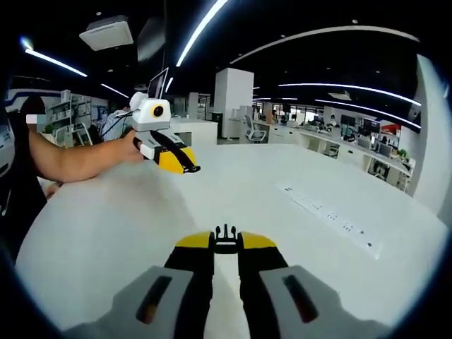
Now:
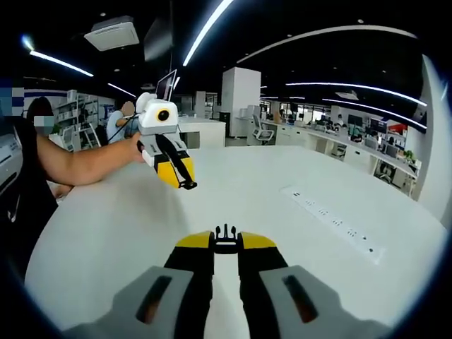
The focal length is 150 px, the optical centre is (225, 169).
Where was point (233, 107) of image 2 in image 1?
[225, 108]
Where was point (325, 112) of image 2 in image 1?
[317, 113]
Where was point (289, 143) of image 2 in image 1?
[282, 142]
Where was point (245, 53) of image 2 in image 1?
[238, 53]
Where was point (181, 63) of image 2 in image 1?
[175, 64]
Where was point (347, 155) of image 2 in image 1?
[340, 154]
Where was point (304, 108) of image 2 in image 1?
[296, 109]
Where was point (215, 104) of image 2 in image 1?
[208, 106]
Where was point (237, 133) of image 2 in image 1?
[230, 134]
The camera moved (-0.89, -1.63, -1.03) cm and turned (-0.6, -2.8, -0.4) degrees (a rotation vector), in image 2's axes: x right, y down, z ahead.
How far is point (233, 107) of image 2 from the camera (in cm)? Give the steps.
Match in image 1: (225, 108)
Lens distortion: small
With the camera's turn undone = (225, 108) rotated by (0.6, 2.8, 0.4) degrees = (233, 106)
Parallax in y = 106 - 107 = -1 px, too small to triangulate
Depth ≈ 429.6 cm
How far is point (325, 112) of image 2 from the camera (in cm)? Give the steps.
Match in image 1: (317, 113)
Lens distortion: too large to triangulate
Depth ≈ 440.6 cm
